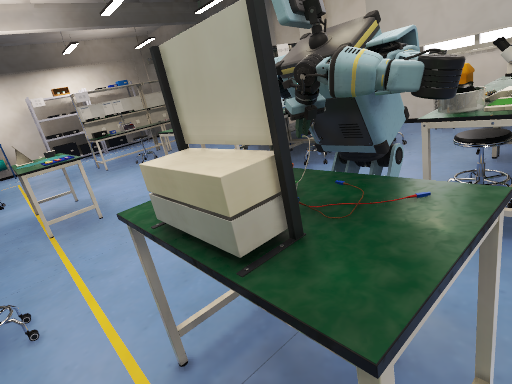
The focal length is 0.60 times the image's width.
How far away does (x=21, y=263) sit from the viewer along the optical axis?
9.944 feet

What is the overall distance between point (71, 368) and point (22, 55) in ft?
35.26

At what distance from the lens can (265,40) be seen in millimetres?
605

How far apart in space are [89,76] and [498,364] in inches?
473.02

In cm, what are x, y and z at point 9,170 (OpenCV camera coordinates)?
(-732.9, -63.9, 926.6)

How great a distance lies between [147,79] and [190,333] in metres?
11.60

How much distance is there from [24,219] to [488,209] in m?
5.50

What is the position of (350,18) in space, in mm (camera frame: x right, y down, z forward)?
(1692, -3106, 5579)

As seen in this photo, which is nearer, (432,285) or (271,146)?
(432,285)

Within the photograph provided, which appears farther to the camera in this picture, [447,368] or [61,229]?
[61,229]

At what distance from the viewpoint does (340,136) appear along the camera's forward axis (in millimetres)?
1302

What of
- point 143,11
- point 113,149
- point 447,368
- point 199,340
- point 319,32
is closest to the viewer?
point 319,32

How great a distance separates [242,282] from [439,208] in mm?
505

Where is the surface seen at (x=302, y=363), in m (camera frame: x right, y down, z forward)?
(0.202, 0.745, 1.355)

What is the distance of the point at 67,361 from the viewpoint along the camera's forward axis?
1653 mm

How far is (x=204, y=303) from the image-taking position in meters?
1.88

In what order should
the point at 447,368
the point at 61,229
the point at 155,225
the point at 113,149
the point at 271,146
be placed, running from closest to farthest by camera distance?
1. the point at 155,225
2. the point at 447,368
3. the point at 61,229
4. the point at 271,146
5. the point at 113,149

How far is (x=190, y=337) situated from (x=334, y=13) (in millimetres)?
6068

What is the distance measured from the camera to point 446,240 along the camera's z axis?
2.044 ft

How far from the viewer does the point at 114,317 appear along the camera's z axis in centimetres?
192.9

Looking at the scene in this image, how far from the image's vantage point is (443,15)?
177.60 inches

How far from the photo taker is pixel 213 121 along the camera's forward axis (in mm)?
856

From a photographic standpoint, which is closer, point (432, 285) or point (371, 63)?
point (432, 285)
